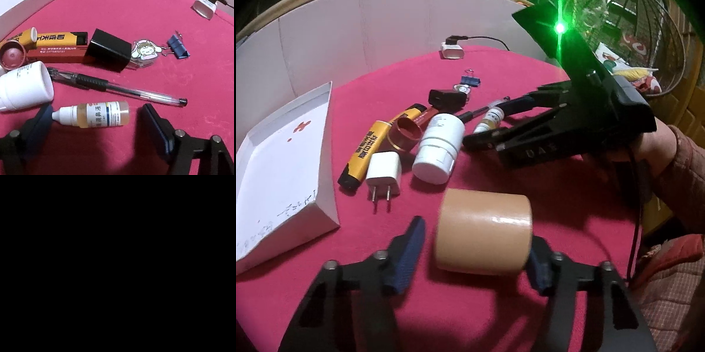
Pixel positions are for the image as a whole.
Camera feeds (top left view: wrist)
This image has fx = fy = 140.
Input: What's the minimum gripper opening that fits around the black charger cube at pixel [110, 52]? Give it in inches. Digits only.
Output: 1.7
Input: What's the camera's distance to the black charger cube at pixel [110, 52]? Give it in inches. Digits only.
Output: 5.1
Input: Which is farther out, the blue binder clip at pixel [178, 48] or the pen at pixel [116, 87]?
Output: blue binder clip
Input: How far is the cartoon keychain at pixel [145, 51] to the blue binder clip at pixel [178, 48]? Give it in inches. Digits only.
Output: 2.1
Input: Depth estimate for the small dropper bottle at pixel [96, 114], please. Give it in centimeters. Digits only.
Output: 9.9
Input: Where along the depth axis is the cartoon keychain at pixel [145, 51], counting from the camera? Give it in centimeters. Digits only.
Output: 14.7
